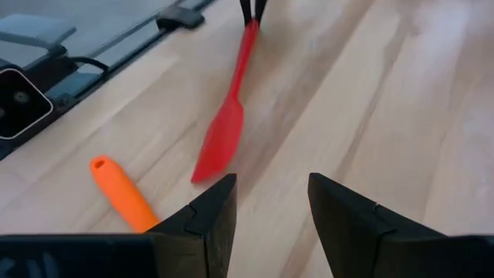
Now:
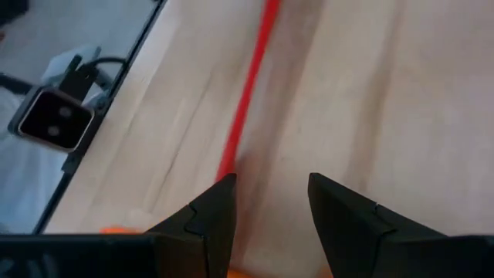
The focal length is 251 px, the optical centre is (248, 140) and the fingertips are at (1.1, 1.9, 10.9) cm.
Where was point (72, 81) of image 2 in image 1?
[44, 68]
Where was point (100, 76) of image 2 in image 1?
[76, 73]
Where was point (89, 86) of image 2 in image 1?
[60, 80]
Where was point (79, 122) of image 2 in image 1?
[30, 112]
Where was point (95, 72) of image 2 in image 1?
[73, 67]
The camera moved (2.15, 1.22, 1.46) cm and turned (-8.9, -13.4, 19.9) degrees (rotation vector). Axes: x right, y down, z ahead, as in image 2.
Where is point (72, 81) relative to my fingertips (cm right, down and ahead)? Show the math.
Match in image 1: (44, 68)
Lens distortion: small
Corrected for the turn = (44, 68) rotated by (8.9, 13.4, -19.9) degrees = (105, 96)
Parallax in x = 105 − 72 = 33 px
Pixels from centre = 105 − 248 = -143 px
Depth = (focal length × move right − pixels from centre × move ahead) ÷ parallax = (251 × 2.15 − (-143) × 1.46) ÷ 33 = (539.65 − (-208.78)) ÷ 33 = 748.43 ÷ 33 = 22.7 cm
Right of the camera ≈ -16.2 cm
Down from the camera ≈ -5.4 cm
From the fingertips = (right, down, depth) − fingertips = (-16.2, -5.4, 22.7) − (1.1, 1.9, 10.9) = (-17.3, -7.3, 11.8) cm
Between the fingers? no
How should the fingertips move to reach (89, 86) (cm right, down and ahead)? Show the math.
Match in image 1: (60, 80)
Lens distortion: small
Corrected for the turn = (60, 80) rotated by (8.9, 13.4, -19.9) degrees = (121, 101)
Parallax in x = 121 − 89 = 32 px
Pixels from centre = 121 − 248 = -127 px
Depth = (focal length × move right − pixels from centre × move ahead) ÷ parallax = (251 × 2.15 − (-127) × 1.46) ÷ 32 = (539.65 − (-185.42)) ÷ 32 = 725.07 ÷ 32 = 22.7 cm
Right of the camera = (x − centre x) × depth ÷ focal length = (89 − 248) × 22.7 ÷ 251 = -14.4 cm
Down from the camera = (y − centre y) × depth ÷ focal length = (86 − 140) × 22.7 ÷ 251 = -4.9 cm
From the fingertips = (right, down, depth) − fingertips = (-14.4, -4.9, 22.7) − (1.1, 1.9, 10.9) = (-15.5, -6.8, 11.8) cm
Between the fingers? no
